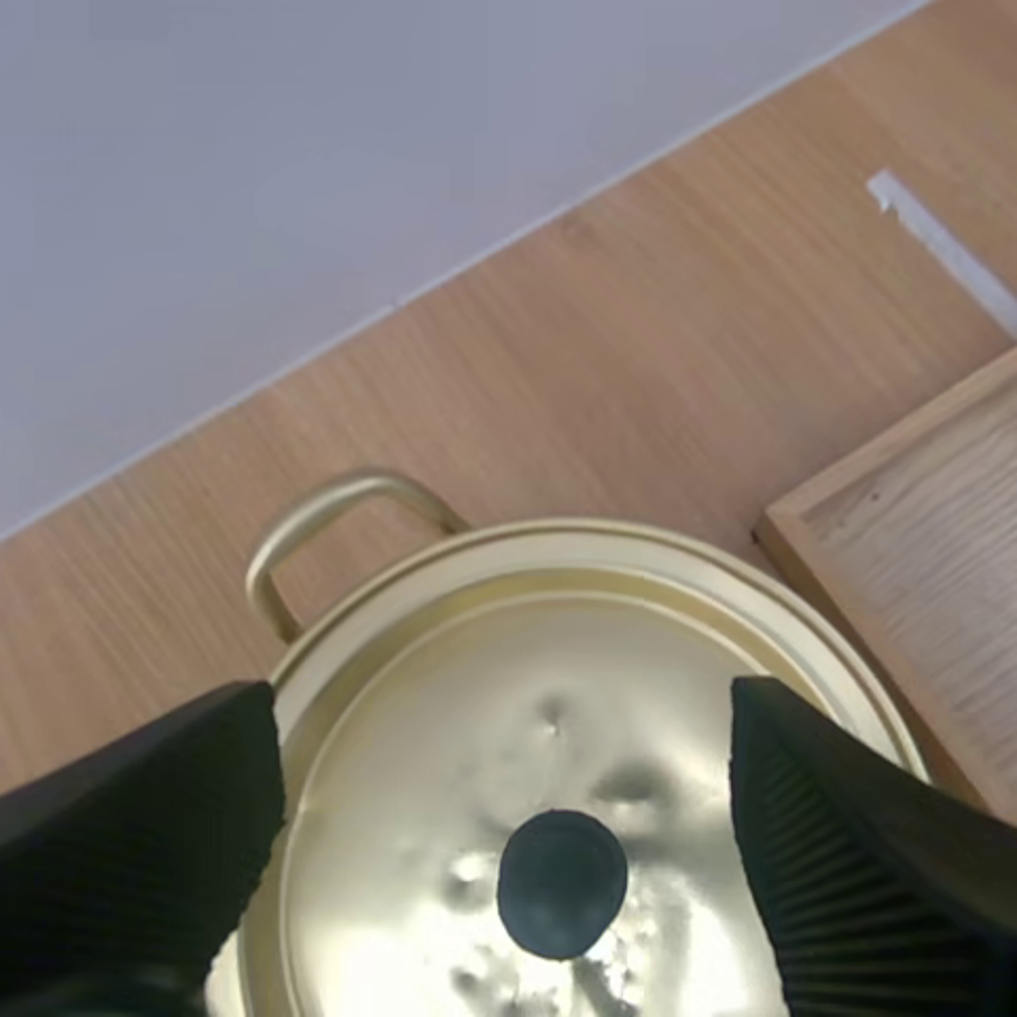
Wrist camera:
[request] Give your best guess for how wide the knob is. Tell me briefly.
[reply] Approximately 2.6 cm.
